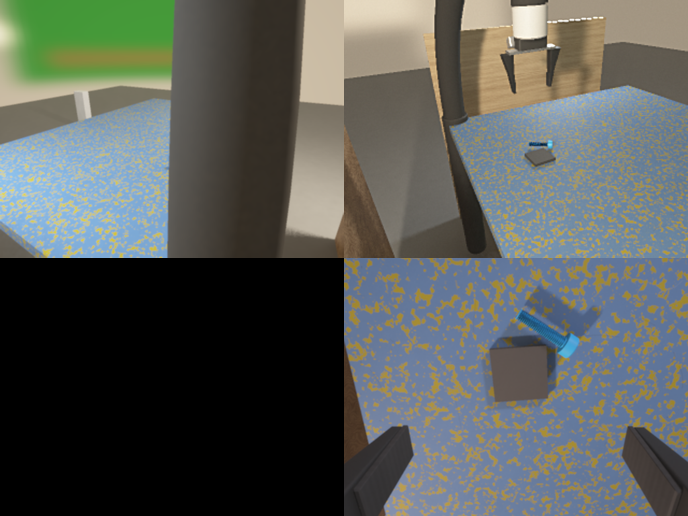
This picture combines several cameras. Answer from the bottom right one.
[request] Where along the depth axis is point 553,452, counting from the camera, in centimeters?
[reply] 31.2 cm.
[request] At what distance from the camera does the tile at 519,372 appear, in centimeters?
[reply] 26.8 cm.
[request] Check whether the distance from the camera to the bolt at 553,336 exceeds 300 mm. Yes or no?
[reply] No.
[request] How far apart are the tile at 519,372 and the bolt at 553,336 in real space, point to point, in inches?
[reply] 2.0 in.
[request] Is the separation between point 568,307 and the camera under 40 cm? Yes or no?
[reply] Yes.
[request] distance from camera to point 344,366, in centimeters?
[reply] 72.8 cm.
